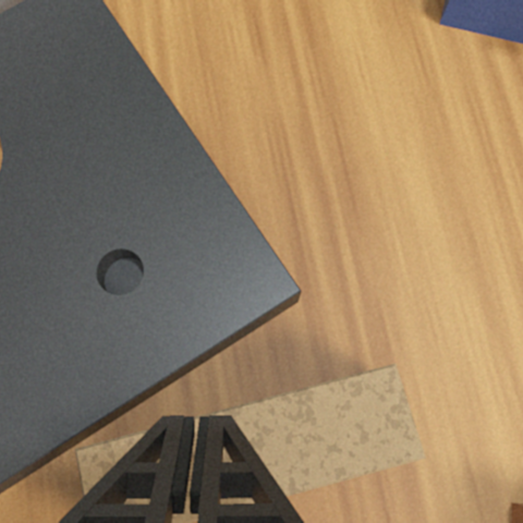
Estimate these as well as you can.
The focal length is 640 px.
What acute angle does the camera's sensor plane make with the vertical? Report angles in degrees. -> 75°.
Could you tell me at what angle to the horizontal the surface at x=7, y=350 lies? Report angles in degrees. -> 0°.
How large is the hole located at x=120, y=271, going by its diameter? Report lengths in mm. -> 16 millimetres.
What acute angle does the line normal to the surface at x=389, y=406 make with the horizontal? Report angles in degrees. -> 90°.
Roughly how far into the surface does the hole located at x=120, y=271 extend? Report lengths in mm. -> 12 millimetres.
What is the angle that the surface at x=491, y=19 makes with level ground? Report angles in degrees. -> 90°.
